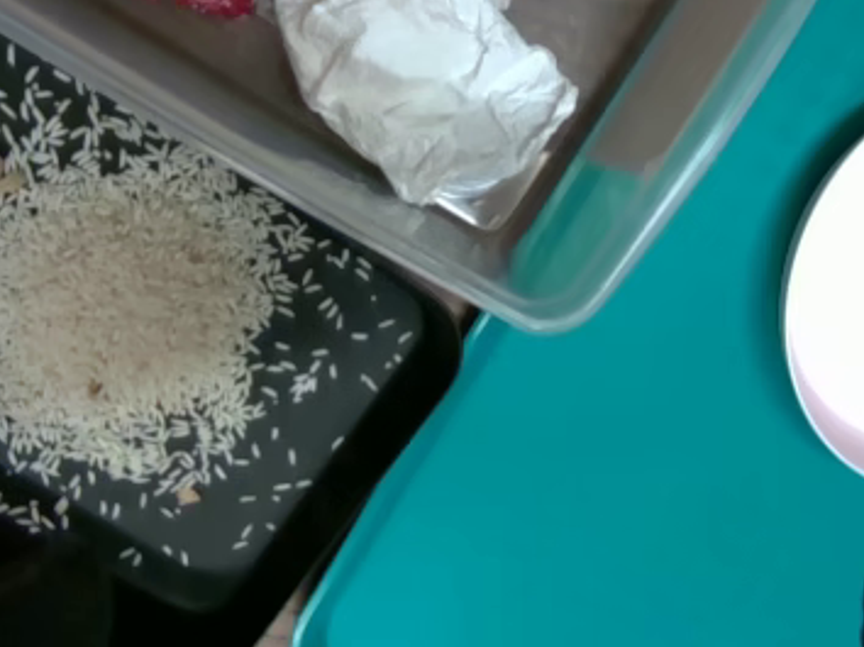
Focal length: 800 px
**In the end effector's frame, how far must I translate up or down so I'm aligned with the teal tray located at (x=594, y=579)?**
You'd move 0.204 metres down.

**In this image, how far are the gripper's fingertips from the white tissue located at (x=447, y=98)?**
It measures 0.191 metres.

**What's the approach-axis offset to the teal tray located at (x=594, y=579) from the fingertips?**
Close to 0.200 metres.

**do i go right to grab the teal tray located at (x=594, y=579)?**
Yes.

